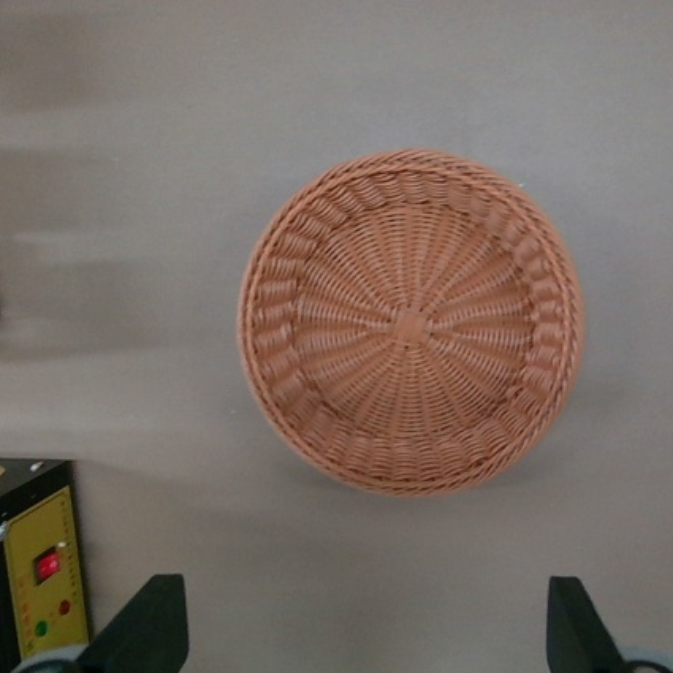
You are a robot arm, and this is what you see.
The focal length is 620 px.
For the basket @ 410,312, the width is 11.4in.
